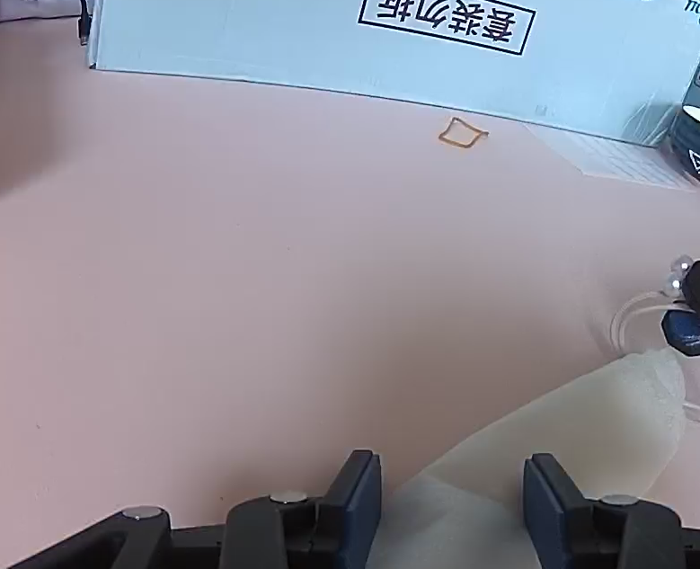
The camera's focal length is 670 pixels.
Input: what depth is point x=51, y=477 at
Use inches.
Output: roughly 5.7 inches
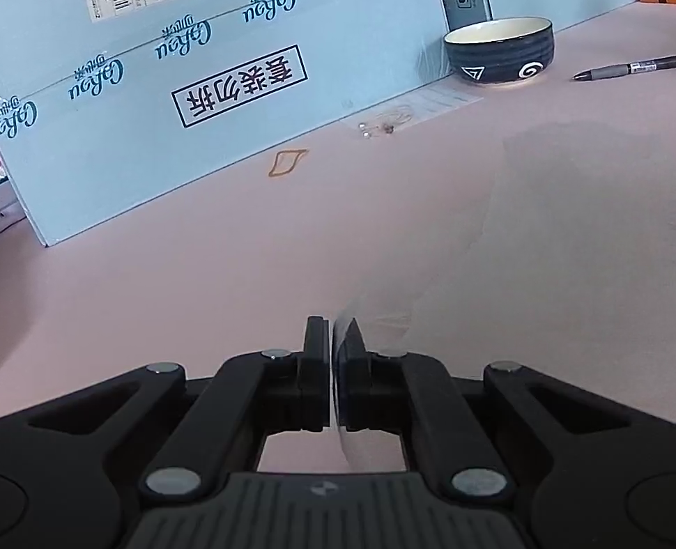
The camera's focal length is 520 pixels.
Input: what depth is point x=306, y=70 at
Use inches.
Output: roughly 18.9 inches
